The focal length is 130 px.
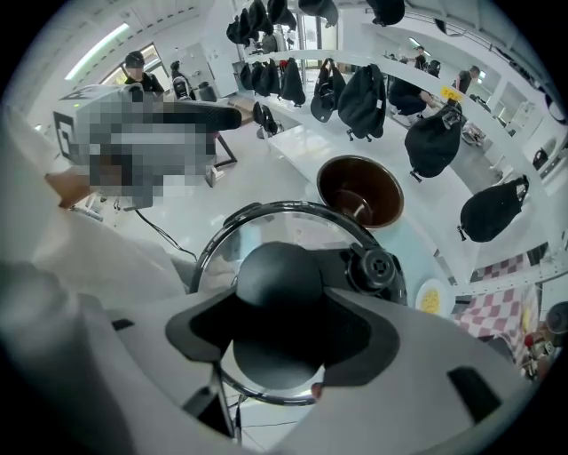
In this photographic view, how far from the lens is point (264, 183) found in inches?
53.89

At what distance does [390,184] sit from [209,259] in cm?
42.1

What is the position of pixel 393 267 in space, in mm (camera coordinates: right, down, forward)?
(106, 42, 103)

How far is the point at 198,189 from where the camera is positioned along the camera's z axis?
4.718 ft

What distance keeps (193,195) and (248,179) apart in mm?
718

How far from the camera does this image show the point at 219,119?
4.56 inches

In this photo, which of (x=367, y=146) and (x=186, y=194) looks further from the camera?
(x=186, y=194)

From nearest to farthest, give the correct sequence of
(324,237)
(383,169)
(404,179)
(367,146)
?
(324,237) → (383,169) → (404,179) → (367,146)

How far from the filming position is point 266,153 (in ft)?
5.193

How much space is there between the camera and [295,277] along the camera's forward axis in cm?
9.4

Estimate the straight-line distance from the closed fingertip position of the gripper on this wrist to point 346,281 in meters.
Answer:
0.069

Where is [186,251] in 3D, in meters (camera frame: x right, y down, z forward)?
(-0.946, 0.276, 1.139)

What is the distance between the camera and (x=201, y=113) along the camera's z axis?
0.107 meters

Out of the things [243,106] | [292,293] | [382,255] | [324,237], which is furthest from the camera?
[243,106]

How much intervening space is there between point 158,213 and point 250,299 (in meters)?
2.057

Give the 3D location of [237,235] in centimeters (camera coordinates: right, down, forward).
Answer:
(-5.5, 1.3, 15.7)

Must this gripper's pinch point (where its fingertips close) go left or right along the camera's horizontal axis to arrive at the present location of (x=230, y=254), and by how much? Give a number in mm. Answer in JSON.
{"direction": "left", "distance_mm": 56}

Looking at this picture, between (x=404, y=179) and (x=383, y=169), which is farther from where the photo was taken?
(x=404, y=179)

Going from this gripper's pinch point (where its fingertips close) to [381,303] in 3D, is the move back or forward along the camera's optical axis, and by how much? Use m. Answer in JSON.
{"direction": "back", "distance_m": 0.045}

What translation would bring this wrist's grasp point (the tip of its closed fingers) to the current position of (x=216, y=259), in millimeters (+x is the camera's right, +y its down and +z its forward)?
(-74, -9, 45)

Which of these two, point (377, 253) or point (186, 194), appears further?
point (186, 194)

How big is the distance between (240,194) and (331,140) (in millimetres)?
1027

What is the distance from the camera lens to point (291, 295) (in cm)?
8.8

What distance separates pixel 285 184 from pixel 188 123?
49.75 inches

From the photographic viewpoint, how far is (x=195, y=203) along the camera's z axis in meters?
1.361

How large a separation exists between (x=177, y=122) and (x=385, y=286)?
0.890 ft

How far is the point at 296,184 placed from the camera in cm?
131.6
